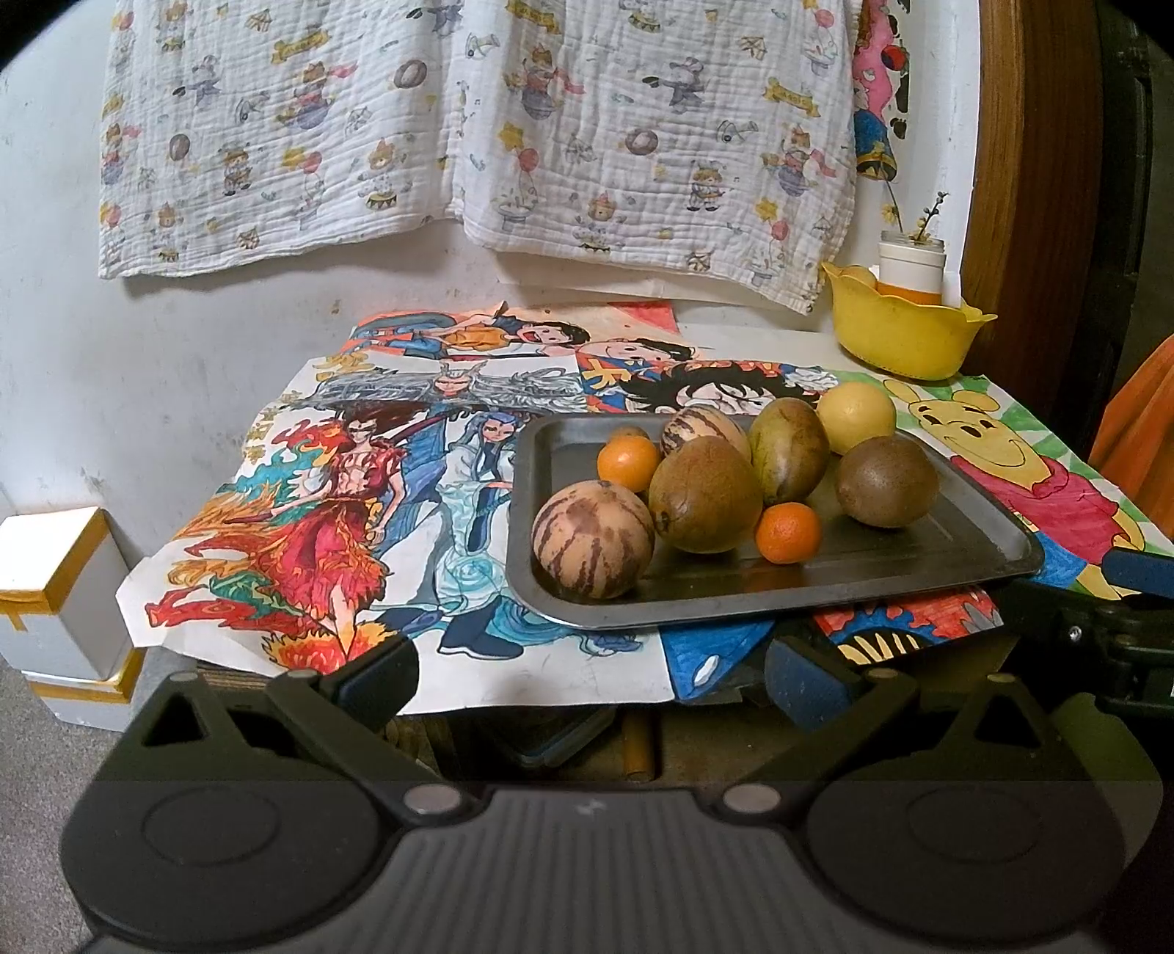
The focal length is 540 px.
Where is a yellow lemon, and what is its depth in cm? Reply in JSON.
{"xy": [853, 412], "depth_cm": 33.8}
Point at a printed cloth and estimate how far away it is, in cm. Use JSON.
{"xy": [650, 133], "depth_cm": 48.6}
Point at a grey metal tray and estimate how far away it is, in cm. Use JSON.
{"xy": [968, 541], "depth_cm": 27.3}
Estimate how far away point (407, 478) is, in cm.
31.9
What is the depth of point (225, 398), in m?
0.608
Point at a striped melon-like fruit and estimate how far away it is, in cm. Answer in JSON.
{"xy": [593, 534], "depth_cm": 21.2}
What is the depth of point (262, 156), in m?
0.437
